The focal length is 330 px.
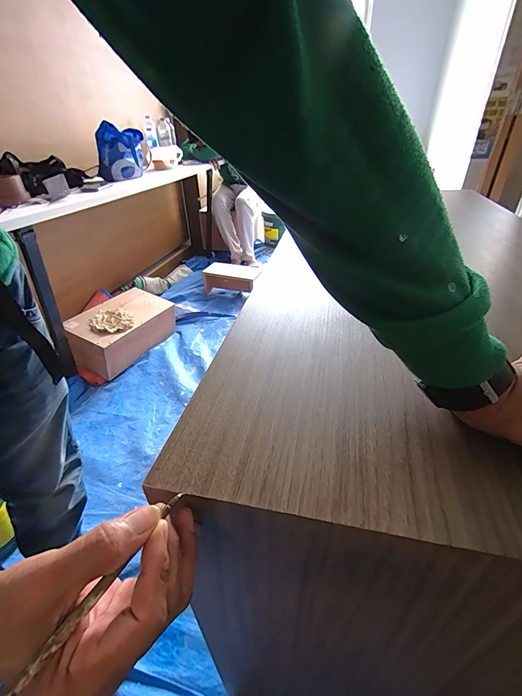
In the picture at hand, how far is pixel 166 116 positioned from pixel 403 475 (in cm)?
256.3

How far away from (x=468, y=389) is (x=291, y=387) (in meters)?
0.149

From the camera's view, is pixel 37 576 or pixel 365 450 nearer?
pixel 37 576

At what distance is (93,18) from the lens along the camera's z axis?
169mm

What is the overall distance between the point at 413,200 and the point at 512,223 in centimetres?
76.9

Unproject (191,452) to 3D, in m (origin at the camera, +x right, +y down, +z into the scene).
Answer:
(-0.056, 0.084, 0.261)

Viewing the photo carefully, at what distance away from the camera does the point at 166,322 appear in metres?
1.746

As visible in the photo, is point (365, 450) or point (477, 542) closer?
point (477, 542)

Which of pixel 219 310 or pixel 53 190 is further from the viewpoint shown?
pixel 219 310

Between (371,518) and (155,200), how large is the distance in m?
2.559

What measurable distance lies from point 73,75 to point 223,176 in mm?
1107

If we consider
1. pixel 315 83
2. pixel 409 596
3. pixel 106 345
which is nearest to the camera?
pixel 315 83

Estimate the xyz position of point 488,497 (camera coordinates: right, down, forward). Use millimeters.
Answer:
(155, 102, 222)

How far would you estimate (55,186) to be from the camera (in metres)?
1.192

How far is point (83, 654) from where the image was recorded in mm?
165

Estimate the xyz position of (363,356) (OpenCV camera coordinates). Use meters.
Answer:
(0.113, 0.010, 0.361)

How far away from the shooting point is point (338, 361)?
1.163ft

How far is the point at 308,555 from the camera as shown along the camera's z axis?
0.787ft

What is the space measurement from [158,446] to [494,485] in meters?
1.175

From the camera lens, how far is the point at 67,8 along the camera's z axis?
55.93 inches

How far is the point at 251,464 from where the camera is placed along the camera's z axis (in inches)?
9.83

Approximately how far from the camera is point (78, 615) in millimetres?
173

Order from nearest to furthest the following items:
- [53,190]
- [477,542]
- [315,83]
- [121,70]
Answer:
1. [315,83]
2. [477,542]
3. [53,190]
4. [121,70]
